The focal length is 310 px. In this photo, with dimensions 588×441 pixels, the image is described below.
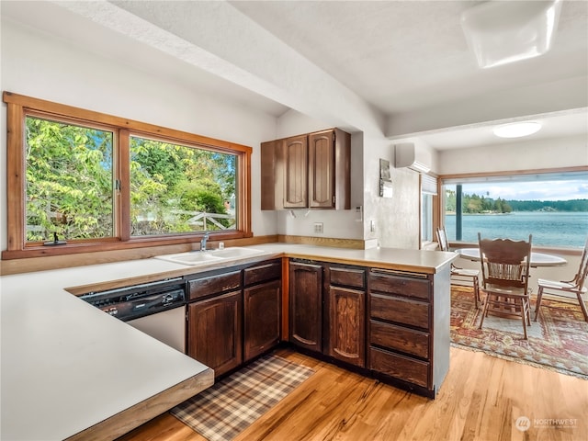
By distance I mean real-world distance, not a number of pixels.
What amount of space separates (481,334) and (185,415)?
111 inches

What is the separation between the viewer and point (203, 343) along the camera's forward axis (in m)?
2.09

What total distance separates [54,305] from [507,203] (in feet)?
19.3

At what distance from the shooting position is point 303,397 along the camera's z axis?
6.84ft

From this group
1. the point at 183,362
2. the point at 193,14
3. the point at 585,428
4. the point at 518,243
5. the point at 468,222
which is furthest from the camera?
the point at 468,222

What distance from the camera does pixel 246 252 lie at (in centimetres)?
280

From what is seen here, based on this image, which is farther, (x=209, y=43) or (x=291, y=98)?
(x=291, y=98)

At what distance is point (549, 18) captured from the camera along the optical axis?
1.53 m

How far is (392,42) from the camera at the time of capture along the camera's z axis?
2012mm

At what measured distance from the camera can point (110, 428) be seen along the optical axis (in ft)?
1.69

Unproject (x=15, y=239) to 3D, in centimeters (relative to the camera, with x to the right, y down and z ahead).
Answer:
(-167, 11, 183)

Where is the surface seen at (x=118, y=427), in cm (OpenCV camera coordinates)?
(-30, 36, 53)

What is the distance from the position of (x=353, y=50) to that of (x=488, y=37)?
0.81 metres

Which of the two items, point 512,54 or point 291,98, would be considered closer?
point 512,54

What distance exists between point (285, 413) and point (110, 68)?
8.73ft

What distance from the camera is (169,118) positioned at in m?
2.59

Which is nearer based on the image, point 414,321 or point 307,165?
point 414,321

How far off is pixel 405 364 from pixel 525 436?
701mm

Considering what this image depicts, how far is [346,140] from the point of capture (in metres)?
2.95

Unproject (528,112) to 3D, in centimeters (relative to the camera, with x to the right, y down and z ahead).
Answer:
(197, -91, 256)

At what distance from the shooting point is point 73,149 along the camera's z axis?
2152mm

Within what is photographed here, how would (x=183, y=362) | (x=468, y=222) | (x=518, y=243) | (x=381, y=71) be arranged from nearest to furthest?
(x=183, y=362) < (x=381, y=71) < (x=518, y=243) < (x=468, y=222)

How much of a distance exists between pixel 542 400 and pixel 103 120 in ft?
11.7
